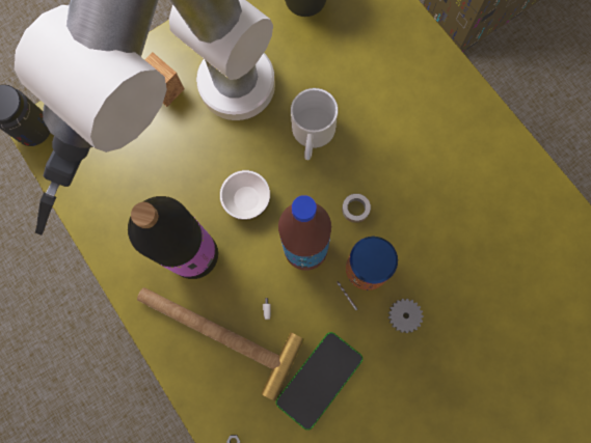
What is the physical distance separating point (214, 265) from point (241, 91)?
308 millimetres

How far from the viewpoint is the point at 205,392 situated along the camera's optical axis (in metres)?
0.945

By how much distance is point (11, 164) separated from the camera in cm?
181.1

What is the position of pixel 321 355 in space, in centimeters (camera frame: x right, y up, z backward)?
(4.3, -22.3, -94.6)

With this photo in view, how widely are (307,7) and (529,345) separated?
2.317 feet

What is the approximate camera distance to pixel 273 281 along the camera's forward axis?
3.224ft

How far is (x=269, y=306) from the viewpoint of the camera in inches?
37.94

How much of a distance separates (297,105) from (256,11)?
0.672 ft

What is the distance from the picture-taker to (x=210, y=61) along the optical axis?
0.857 meters

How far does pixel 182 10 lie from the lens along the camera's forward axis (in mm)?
742

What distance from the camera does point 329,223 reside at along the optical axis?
0.806 metres

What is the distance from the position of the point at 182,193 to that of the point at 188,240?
27.1 cm

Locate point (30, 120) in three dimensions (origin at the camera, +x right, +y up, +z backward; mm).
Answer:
(-459, 175, -977)

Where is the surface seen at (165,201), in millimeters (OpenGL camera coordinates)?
(-173, 26, -755)

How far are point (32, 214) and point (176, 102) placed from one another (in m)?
0.956

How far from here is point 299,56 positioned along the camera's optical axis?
107.3 centimetres

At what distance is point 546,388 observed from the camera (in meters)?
0.934
